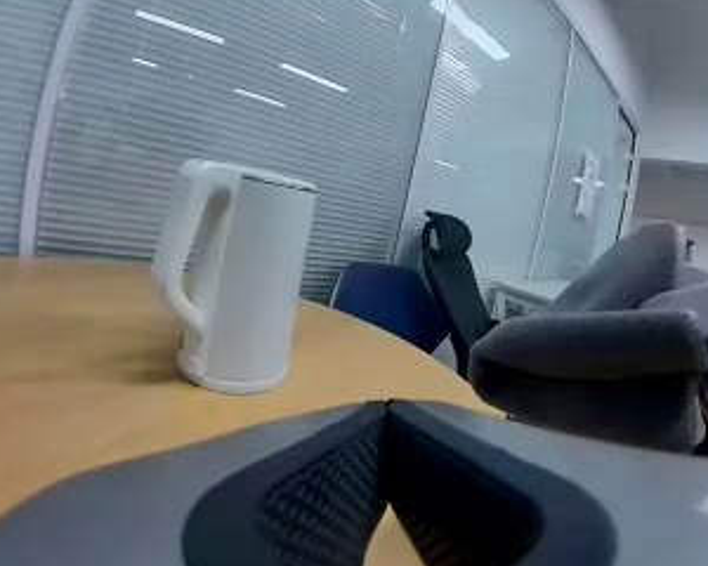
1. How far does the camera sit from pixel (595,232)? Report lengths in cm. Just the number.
266
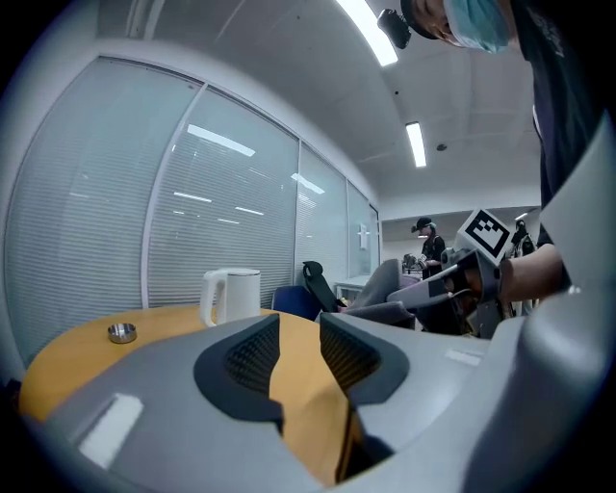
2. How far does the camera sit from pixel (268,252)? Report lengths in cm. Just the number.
115
